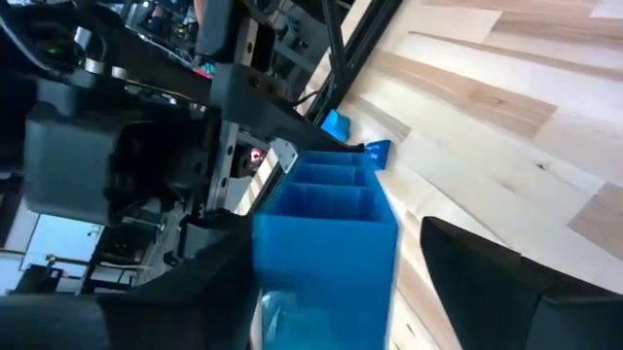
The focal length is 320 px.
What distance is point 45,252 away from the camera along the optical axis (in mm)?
3662

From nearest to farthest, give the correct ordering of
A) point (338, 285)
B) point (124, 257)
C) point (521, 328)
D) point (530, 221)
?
point (521, 328) < point (338, 285) < point (530, 221) < point (124, 257)

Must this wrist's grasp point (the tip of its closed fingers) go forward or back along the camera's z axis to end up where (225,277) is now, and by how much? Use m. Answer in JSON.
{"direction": "back", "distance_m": 0.039}

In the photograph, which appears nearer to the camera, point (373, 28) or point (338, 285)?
point (338, 285)

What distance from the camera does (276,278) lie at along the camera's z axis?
0.084 m

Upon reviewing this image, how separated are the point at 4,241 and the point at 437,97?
4901mm

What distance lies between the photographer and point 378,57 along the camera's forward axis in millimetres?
576

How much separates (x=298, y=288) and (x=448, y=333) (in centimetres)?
29.3

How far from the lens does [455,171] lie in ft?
1.207

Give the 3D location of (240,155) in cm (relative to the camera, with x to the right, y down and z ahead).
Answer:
(-4.8, -1.5, 20.8)

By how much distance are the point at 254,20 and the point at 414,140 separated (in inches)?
12.41

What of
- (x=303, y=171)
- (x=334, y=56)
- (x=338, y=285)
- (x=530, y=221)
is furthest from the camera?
(x=334, y=56)

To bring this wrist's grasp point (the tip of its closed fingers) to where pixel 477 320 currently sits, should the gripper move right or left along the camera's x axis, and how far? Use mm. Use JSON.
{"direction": "right", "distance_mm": 29}

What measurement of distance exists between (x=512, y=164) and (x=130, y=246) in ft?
15.478

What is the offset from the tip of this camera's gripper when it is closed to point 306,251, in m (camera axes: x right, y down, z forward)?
(-0.012, 0.000, -0.029)

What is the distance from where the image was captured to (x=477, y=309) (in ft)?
0.248

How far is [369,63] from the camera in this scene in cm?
59.4

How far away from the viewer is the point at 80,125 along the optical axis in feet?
0.422

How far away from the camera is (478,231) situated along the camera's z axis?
1.056 ft

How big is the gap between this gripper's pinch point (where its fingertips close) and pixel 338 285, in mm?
29

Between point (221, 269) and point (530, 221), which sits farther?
point (530, 221)

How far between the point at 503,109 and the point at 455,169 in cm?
8.3

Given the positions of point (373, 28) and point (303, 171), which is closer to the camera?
point (303, 171)

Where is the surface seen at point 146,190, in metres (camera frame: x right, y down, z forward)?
(-0.088, 0.007, 0.165)

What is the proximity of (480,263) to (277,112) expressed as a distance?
0.121m

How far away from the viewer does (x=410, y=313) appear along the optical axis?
35.2cm

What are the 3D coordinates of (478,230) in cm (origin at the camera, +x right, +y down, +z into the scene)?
(16.8, 5.5, 32.2)
